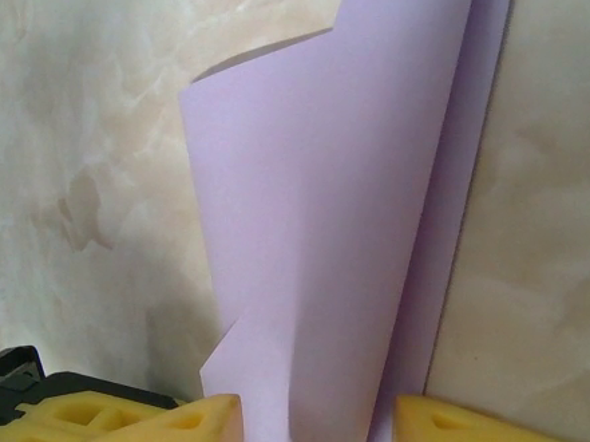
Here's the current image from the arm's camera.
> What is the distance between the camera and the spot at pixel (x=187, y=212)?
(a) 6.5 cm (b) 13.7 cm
b
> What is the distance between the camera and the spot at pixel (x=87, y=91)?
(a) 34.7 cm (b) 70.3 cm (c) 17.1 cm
c
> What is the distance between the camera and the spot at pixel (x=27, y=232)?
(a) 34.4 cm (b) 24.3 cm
b
